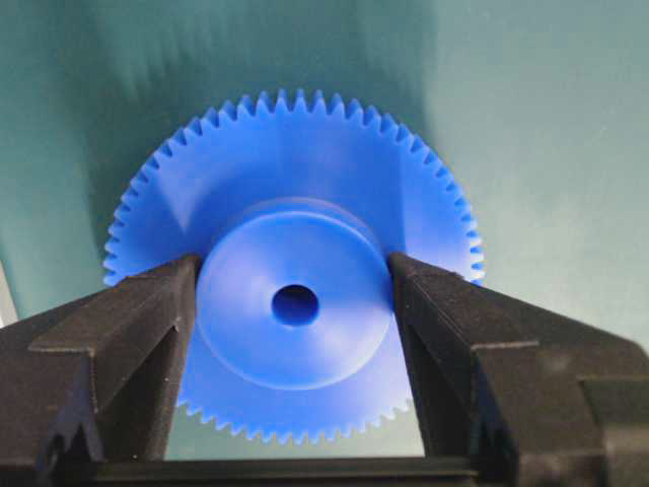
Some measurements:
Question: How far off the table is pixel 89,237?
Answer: ~0.0 centimeters

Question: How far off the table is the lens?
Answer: ~17.5 centimeters

